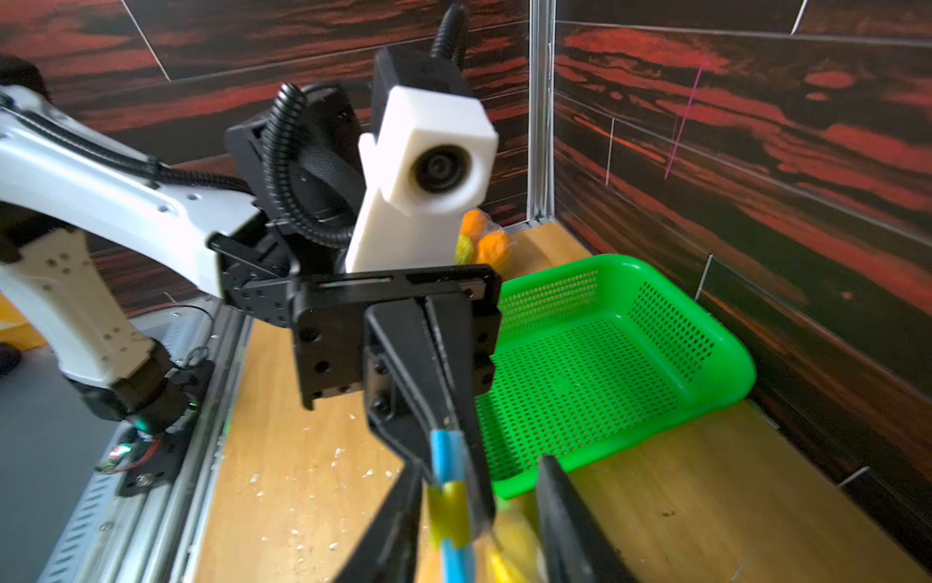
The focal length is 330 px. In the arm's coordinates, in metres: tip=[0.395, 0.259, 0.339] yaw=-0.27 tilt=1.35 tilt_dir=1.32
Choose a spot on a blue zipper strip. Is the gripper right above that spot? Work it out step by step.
Blue zipper strip: pixel (447, 454)
Spot straight below the gripper: (475, 485)
Error right in the picture ≈ -0.009 m
Error up in the picture ≈ 0.006 m
Picture right, in the arm's axes = (cos(yaw), sin(yaw)) = (cos(-0.27), sin(-0.27)) = (0.964, -0.267)
Picture up, in the arm's axes = (-sin(yaw), cos(yaw)) = (0.267, 0.964)
Move = error right × picture right + error up × picture up = -0.009 × (0.964, -0.267) + 0.006 × (0.267, 0.964) = (-0.007, 0.008) m
New position = tip + move = (0.395, 0.259) + (-0.007, 0.008) = (0.388, 0.267) m
Length of the move = √((-0.007)² + 0.008²) = 0.011 m
Lined up (within 0.02 m)? 0.011 < 0.02, so yes
